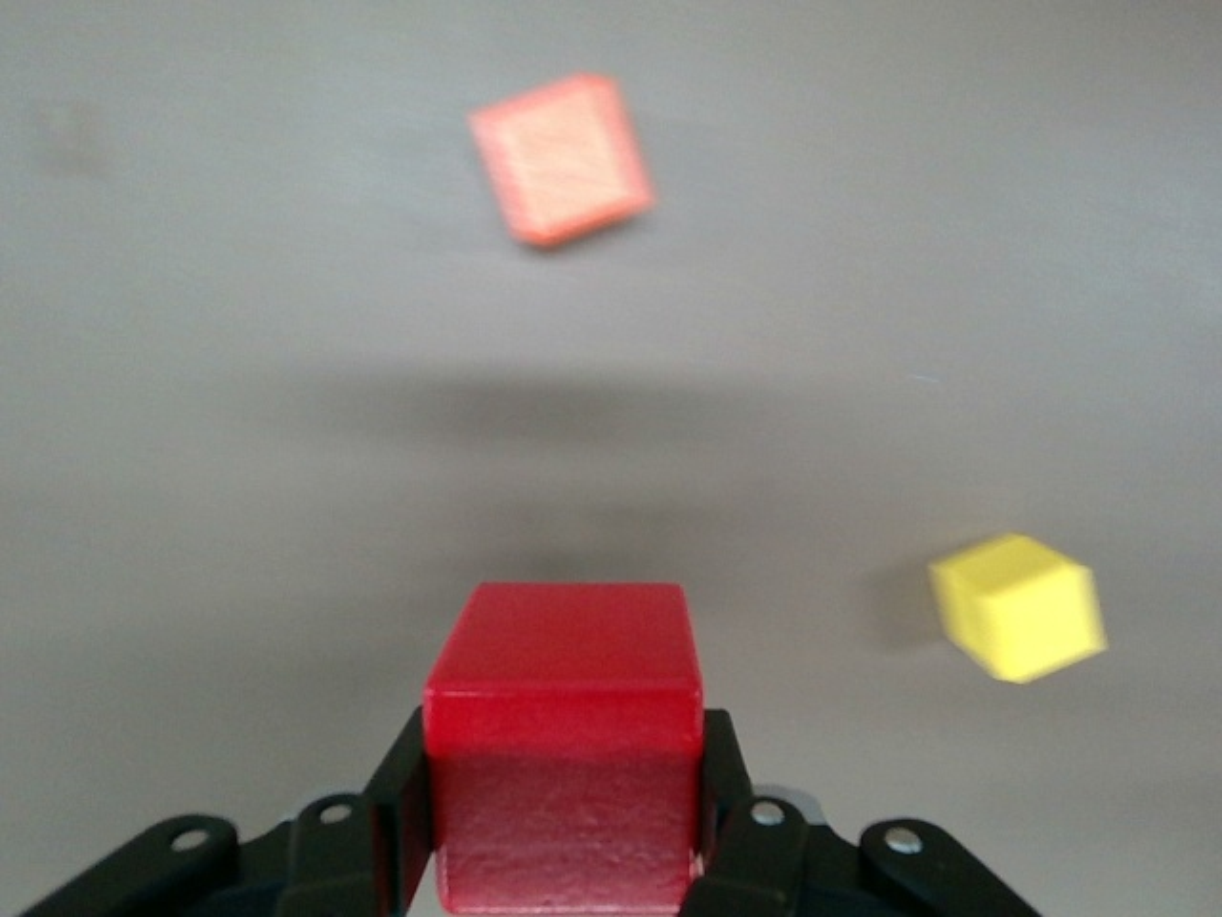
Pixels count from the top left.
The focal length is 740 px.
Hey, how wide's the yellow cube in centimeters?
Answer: 7.8 centimeters
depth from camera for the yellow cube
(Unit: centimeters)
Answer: 35.1 centimeters
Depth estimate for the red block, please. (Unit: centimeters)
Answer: 13.2 centimeters
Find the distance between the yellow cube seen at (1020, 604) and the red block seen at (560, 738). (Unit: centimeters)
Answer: 29.9 centimeters
